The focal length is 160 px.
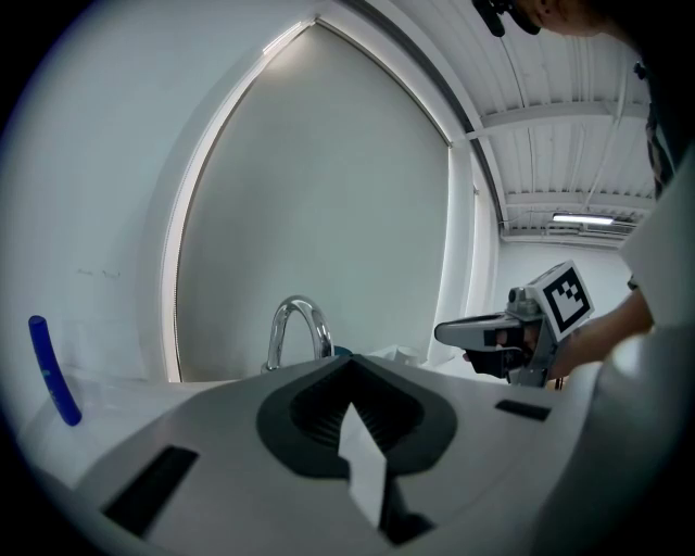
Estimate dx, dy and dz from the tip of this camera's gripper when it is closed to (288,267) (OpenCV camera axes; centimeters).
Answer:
(-17.9, -8.5, 34.4)

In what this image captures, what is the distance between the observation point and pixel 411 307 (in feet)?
2.92

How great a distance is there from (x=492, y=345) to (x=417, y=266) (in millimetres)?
787

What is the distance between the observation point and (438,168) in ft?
3.23

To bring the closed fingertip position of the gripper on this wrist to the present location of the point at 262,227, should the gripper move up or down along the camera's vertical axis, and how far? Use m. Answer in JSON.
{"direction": "up", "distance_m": 0.190}

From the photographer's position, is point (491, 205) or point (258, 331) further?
point (491, 205)

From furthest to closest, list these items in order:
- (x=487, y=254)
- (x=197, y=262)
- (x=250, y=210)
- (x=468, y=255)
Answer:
(x=487, y=254), (x=468, y=255), (x=250, y=210), (x=197, y=262)

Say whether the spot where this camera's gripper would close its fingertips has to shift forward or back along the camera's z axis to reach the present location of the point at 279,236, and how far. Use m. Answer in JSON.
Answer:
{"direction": "forward", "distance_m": 0.317}

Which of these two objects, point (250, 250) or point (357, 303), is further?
point (357, 303)

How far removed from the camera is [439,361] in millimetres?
1087

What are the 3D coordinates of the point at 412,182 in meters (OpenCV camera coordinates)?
(0.349, -0.523, 0.785)

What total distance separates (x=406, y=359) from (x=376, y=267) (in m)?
0.37

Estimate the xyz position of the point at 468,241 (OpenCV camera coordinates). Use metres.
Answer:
(0.887, -0.274, 1.031)

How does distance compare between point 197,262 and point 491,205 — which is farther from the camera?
point 491,205

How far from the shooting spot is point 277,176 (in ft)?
1.30

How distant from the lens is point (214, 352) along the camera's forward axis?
1.123 ft

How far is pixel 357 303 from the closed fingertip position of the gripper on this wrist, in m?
0.53

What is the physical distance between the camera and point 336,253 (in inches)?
21.51

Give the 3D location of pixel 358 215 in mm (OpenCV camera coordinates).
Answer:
(41, -237, 588)

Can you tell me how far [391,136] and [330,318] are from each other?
0.91 meters

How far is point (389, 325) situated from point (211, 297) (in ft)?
2.38

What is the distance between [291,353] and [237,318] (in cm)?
20.2

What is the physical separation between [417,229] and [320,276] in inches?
25.00

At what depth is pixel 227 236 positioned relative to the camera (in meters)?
0.35

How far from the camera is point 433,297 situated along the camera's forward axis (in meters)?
1.08

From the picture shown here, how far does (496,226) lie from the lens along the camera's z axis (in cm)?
216.4

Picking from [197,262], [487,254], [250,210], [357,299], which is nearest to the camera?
[197,262]
